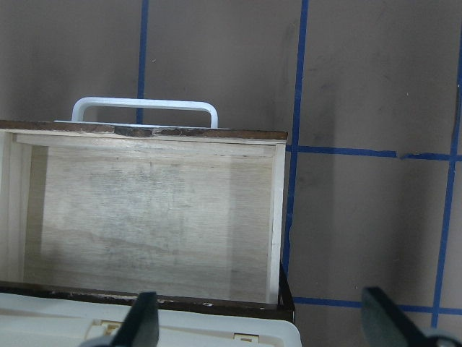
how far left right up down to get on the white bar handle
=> 18 cm to the left and 12 cm up.
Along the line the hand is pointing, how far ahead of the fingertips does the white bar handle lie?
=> 23 cm along the approach axis.
